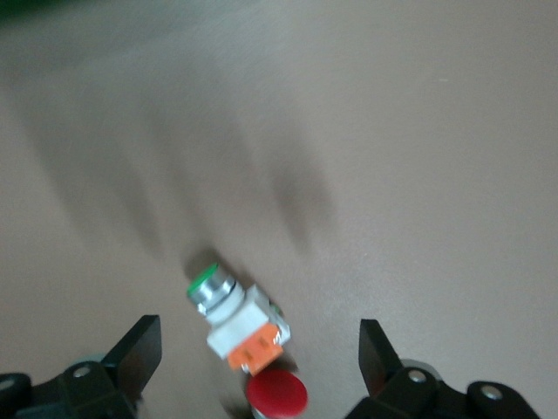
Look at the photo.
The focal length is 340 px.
**Give the pixel coordinates of a white-bodied button.**
(237, 317)

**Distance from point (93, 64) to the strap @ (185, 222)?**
strap not found

**In this picture, how far from the camera is the red-capped button?**
approximately 20.5 centimetres

